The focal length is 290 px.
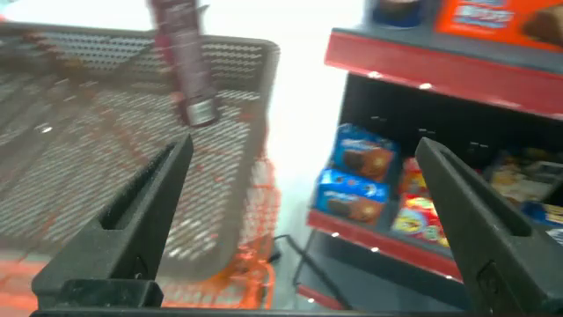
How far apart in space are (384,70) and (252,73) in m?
0.21

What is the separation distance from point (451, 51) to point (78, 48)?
562mm

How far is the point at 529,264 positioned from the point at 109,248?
106 mm

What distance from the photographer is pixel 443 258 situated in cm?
56.5

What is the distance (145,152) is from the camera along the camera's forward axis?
0.40 meters

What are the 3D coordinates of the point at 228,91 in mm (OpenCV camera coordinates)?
(-89, -120, 484)

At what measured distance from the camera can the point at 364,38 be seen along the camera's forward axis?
0.34 metres

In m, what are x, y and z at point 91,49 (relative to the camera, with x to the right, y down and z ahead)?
(-0.319, -0.190, 0.481)

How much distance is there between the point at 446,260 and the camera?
56.4cm

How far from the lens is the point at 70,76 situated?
513 mm

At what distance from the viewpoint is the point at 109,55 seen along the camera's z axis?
1.584 ft

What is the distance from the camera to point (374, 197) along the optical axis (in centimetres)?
54.8

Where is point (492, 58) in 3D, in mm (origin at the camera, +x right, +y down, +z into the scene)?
(224, -110, 302)

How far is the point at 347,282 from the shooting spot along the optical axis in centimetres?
93.1

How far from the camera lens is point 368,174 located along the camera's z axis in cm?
73.3
